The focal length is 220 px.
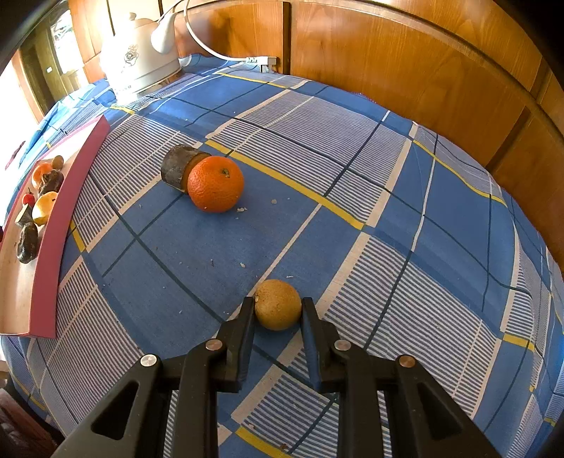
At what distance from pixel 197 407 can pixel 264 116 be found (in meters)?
0.25

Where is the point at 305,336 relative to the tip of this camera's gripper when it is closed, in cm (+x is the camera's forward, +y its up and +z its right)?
(-3.4, -0.6, 1.2)

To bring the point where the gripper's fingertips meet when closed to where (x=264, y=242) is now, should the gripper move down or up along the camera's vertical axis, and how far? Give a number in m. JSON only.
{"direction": "up", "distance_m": 0.038}

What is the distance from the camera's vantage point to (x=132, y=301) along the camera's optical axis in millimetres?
119

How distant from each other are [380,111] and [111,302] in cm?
34.4

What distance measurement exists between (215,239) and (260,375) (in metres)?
0.09

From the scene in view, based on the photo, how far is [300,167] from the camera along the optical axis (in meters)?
0.17

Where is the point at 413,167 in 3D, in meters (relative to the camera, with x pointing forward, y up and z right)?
(0.178, 0.080, 0.138)

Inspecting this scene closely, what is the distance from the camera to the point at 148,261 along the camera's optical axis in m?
0.13

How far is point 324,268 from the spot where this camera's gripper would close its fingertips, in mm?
36

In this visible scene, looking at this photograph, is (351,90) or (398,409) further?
(351,90)

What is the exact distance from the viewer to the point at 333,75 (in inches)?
10.26

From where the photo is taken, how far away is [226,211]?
0.15 metres

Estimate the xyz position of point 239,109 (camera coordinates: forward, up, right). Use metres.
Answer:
(0.215, 0.160, -0.044)

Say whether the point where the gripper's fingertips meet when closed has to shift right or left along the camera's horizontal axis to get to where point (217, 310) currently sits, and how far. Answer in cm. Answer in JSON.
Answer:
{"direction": "left", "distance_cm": 3.6}

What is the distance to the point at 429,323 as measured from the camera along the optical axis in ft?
0.38

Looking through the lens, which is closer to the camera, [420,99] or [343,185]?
[343,185]

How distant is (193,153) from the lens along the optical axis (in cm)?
13.6

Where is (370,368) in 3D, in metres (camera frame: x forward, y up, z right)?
(0.061, -0.042, 0.032)

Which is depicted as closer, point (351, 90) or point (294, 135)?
point (294, 135)

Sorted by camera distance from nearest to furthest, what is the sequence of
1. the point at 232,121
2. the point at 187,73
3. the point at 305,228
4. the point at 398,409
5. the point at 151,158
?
the point at 398,409 → the point at 305,228 → the point at 151,158 → the point at 232,121 → the point at 187,73

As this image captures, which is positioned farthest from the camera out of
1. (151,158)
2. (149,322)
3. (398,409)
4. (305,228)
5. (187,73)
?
(187,73)

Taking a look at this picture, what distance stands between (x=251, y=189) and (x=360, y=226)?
8.6cm

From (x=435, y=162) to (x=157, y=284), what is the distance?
294 millimetres

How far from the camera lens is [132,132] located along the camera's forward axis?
0.666 ft

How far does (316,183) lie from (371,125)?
0.414ft

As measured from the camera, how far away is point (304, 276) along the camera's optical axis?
0.13 m
